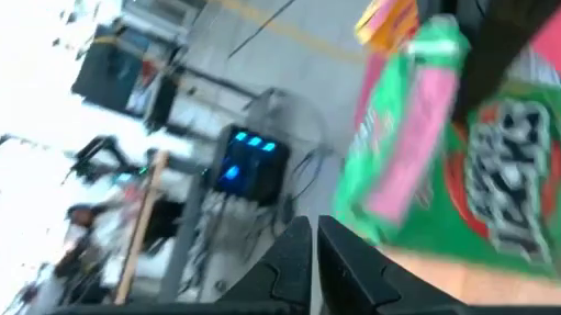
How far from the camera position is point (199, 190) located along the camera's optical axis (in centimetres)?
252.9

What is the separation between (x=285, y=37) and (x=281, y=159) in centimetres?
141.0

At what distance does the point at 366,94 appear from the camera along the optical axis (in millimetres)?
417

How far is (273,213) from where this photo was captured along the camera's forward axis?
2.506m

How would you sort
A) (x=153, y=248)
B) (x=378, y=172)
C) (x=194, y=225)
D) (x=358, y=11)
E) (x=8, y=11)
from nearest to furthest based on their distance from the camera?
1. (x=378, y=172)
2. (x=358, y=11)
3. (x=194, y=225)
4. (x=153, y=248)
5. (x=8, y=11)

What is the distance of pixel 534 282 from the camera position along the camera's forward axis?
26.0 centimetres

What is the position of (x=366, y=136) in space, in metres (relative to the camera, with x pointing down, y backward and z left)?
(-0.008, -0.131, -0.031)

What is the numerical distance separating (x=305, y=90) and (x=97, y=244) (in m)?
2.036

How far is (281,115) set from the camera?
2.930 m

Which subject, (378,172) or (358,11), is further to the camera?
(358,11)

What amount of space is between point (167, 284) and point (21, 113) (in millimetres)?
2247

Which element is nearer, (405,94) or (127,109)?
(405,94)

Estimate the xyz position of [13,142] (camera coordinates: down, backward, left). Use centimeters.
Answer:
(-14.2, -324.4, 247.3)

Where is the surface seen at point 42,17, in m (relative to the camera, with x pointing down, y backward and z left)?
(-1.406, -3.532, 2.384)

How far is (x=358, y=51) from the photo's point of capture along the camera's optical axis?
2202mm

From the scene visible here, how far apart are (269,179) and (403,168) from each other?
2.412 meters

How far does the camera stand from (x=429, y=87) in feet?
0.394

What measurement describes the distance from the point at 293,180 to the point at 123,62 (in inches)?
59.20

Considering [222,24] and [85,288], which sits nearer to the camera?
[85,288]

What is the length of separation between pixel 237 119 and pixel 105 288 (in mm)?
1835

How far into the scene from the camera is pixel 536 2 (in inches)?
4.65

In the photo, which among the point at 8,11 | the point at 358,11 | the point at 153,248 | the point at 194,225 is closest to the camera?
the point at 358,11

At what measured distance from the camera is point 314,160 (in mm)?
2242
